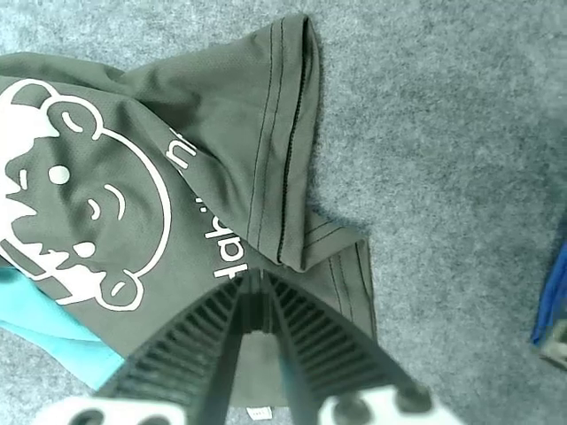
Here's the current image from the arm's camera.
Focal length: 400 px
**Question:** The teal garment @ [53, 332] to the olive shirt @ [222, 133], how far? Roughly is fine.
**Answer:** About 6 inches.

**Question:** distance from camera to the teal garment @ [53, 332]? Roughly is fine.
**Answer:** About 9 inches.

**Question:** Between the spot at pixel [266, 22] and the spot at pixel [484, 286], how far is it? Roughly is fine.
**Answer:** About 8 inches.

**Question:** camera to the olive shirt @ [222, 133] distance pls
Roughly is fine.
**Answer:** About 9 inches.

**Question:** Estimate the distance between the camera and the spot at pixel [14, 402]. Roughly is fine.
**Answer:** About 11 inches.

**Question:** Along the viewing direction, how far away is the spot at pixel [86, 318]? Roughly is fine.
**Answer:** About 9 inches.

